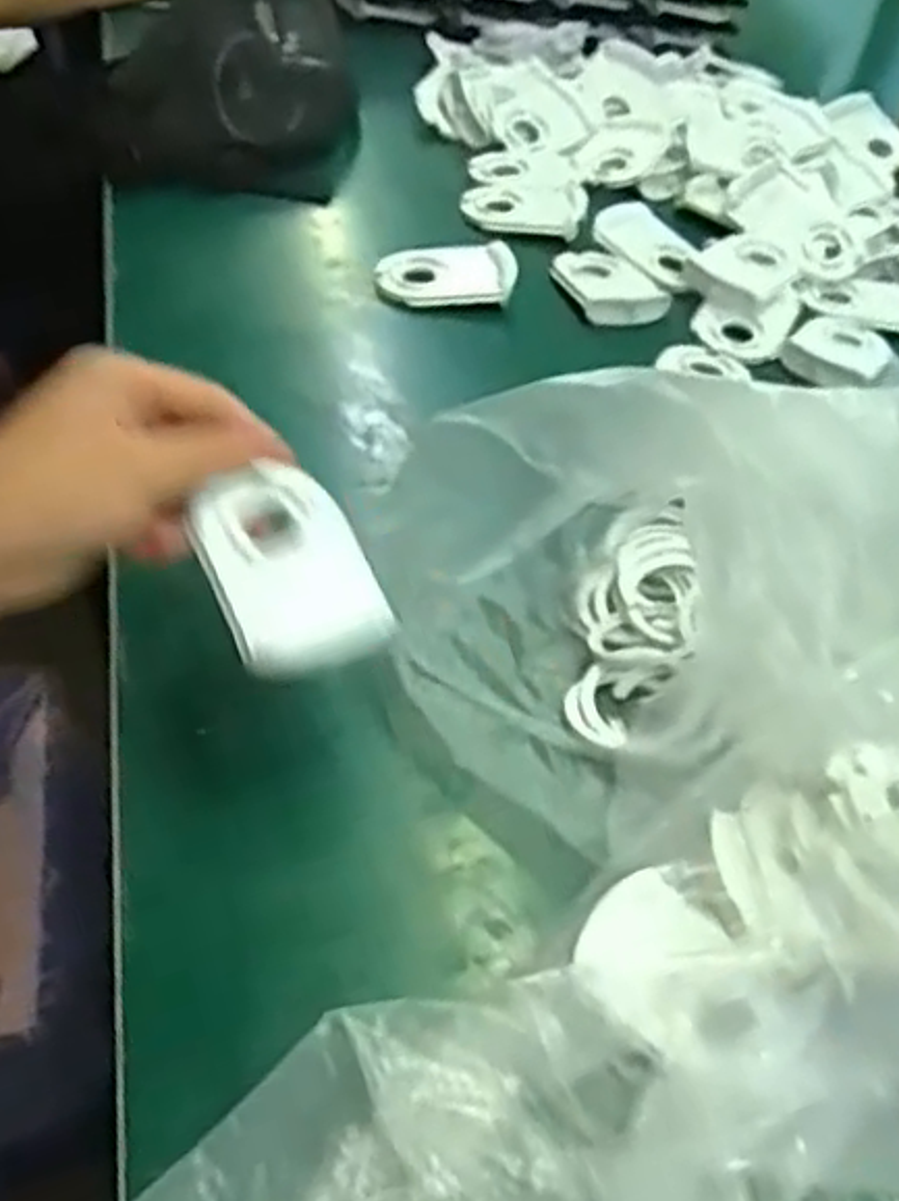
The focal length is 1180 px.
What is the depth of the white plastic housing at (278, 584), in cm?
44.5
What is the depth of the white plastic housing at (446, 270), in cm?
73.4
